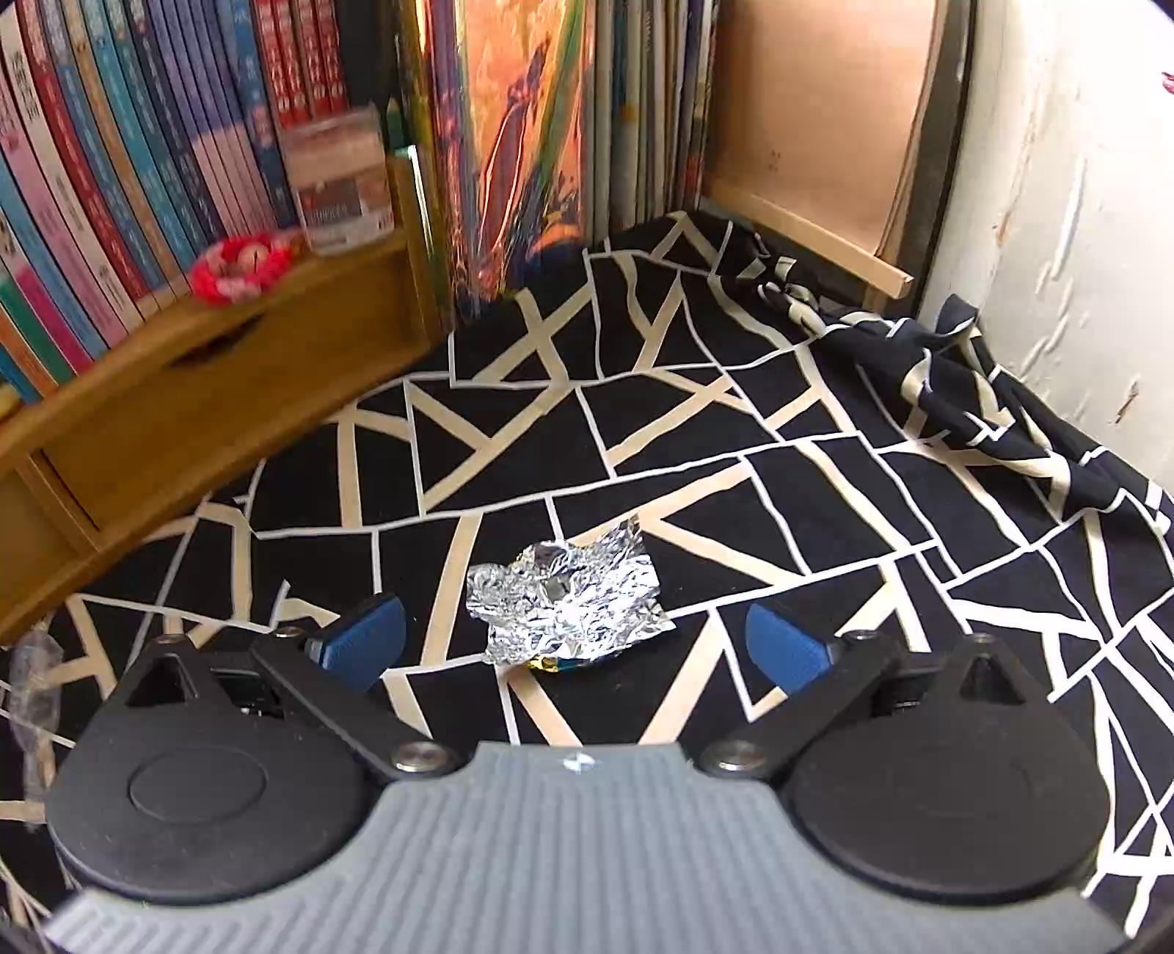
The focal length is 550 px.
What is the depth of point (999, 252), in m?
0.222
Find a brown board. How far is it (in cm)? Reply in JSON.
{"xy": [808, 133], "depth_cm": 26.4}
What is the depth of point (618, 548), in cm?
19.7
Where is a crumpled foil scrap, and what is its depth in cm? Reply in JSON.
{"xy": [569, 606], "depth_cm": 18.3}
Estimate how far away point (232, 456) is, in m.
0.246
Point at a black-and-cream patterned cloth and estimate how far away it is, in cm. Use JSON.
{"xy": [734, 412], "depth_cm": 27.0}
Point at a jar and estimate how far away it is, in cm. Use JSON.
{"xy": [338, 184], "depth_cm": 21.1}
